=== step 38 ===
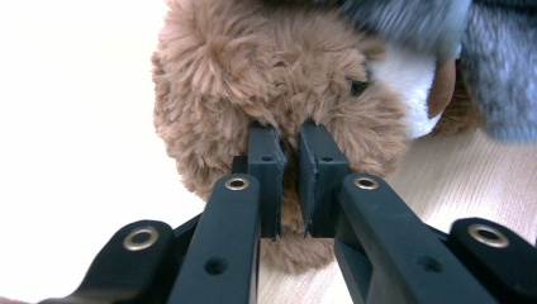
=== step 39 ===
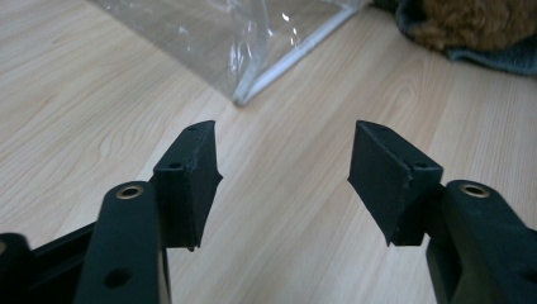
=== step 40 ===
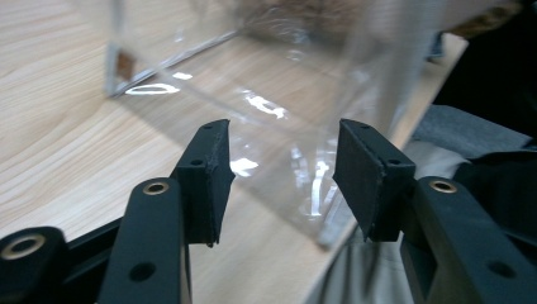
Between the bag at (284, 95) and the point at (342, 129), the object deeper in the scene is the bag at (284, 95).
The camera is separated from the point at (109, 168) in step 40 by 21.5 centimetres.
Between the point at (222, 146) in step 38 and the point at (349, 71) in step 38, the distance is 5.7 centimetres.
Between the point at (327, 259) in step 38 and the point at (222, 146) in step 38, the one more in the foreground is the point at (222, 146) in step 38.
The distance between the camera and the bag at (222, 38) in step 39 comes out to 27.5 centimetres.
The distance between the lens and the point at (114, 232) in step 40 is 7.1 centimetres.
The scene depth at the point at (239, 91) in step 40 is 29.6 centimetres.
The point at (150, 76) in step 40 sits 29.8 centimetres from the camera.
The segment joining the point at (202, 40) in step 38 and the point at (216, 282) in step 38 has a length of 8.8 centimetres.
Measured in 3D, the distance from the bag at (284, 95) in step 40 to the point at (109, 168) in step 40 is 18.1 centimetres.
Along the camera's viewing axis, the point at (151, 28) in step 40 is 37.1 centimetres out.
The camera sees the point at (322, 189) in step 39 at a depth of 18.6 centimetres.
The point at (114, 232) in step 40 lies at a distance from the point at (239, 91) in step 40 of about 24.1 centimetres.
